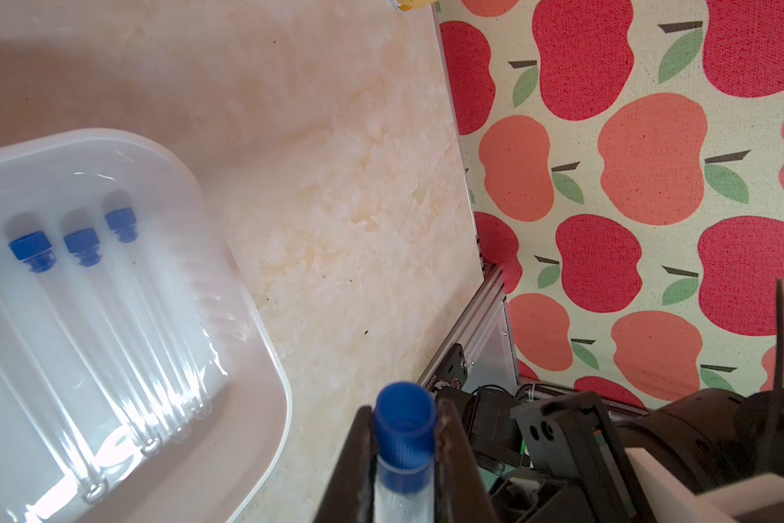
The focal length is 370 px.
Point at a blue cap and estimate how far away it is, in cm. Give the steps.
Pixel: (404, 414)
Opposite edges: (377, 437), (434, 437)
Size in the image = 434 - 377 = 57 px
Actual size ≈ 1.3 cm
Distance from the camera = focal length × actual size / size in the image = 370 × 1.3 / 57 = 8.4 cm
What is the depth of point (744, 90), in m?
0.467
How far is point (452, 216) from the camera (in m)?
0.622
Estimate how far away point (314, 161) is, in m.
0.387
